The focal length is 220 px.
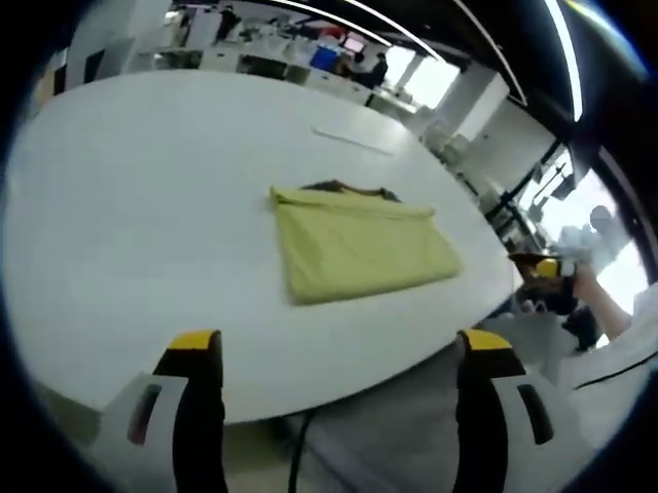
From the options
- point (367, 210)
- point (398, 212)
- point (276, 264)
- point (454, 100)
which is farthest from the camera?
point (454, 100)

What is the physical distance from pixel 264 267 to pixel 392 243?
0.21 m

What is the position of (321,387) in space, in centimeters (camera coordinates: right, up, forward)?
(-1.6, -14.5, 18.1)

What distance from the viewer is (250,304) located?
0.21m

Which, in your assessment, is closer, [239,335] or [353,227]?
[239,335]

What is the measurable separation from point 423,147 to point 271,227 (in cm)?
108.5

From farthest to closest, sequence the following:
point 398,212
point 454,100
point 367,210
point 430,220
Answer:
point 454,100, point 430,220, point 398,212, point 367,210

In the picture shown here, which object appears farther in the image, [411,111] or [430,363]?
[411,111]

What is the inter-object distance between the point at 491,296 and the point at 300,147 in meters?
0.58

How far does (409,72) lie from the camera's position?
17.645ft

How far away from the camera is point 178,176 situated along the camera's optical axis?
257 mm

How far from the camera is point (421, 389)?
9.38 inches

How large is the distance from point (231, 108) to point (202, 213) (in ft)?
1.33

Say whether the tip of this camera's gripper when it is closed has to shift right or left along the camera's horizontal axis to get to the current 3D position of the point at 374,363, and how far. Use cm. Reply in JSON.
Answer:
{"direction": "right", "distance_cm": 4.5}

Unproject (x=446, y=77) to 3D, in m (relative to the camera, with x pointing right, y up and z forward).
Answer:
(3.090, 4.669, 4.294)

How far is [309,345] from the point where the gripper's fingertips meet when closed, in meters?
0.10

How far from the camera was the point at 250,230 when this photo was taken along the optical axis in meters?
0.26

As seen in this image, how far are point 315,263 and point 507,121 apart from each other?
5761 mm

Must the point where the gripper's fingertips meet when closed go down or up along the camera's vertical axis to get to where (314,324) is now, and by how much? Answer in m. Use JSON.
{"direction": "down", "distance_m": 0.039}

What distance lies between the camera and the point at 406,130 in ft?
3.80

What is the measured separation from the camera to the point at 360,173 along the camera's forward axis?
0.49 metres

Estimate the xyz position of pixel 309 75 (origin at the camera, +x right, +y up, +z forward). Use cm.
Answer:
(-29.7, 176.8, 181.2)

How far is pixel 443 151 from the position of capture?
10.907 ft

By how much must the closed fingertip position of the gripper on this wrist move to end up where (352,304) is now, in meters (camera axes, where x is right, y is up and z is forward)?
(0.020, -0.027, 0.137)

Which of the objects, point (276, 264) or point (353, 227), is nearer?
point (276, 264)

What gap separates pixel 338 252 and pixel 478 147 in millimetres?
5619

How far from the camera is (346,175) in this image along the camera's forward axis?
0.46 metres
